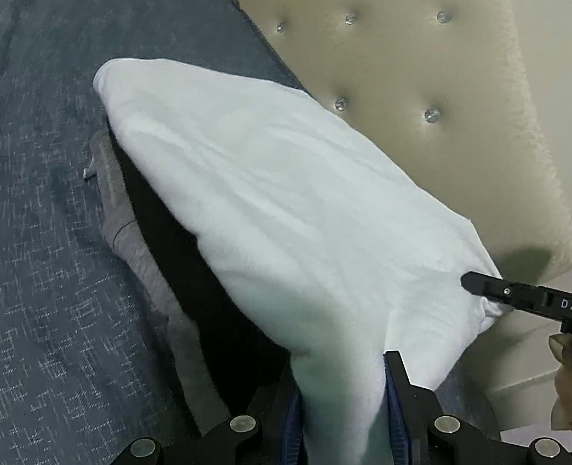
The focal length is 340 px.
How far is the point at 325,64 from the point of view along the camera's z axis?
0.445m

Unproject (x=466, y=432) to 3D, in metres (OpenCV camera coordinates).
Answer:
(0.044, 0.050, 0.064)

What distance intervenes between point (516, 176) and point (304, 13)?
38.4cm

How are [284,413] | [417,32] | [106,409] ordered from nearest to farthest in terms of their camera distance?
[284,413]
[106,409]
[417,32]

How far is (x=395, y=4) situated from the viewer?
1.170ft

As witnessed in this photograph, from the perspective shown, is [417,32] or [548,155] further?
[417,32]

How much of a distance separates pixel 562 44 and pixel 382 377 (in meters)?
0.427

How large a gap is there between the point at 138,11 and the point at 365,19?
13.02 inches

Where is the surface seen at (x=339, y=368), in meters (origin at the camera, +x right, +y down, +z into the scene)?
(0.016, 0.043, 0.098)

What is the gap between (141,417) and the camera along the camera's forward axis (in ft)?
0.593

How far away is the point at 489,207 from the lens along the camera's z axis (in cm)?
36.4

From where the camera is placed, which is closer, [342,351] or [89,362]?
[342,351]

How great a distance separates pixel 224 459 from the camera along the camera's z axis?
62mm

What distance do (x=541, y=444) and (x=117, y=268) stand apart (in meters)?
0.260

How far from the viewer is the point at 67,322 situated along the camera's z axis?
189mm

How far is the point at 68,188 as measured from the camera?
0.239m

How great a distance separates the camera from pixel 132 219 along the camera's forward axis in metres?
0.212
